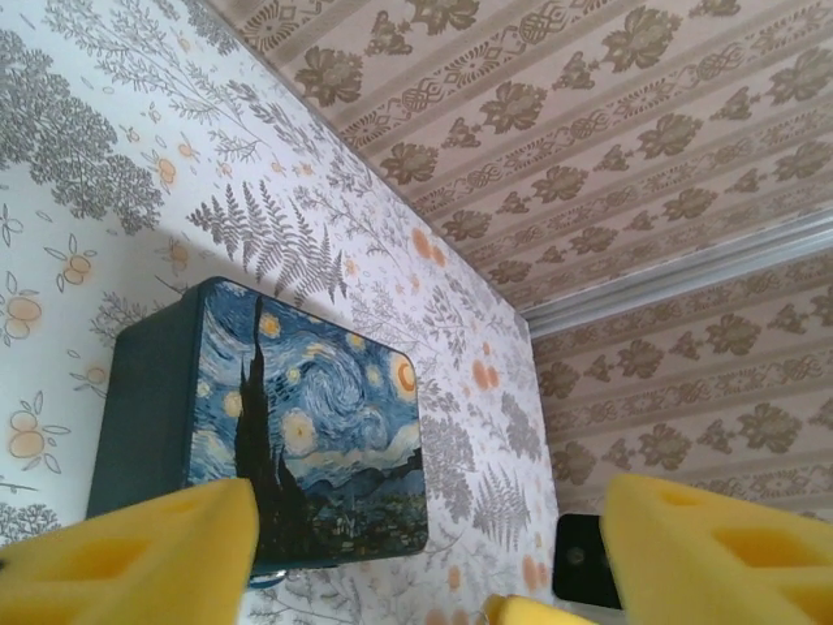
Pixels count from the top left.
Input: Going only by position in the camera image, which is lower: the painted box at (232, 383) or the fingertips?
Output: The fingertips.
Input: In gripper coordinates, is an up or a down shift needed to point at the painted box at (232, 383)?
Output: Down.
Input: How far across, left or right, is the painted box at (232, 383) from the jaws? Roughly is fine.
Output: Left: 0.09 m.
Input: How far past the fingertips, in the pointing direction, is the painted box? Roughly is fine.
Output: 0.12 m.
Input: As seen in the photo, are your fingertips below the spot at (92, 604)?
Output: No.
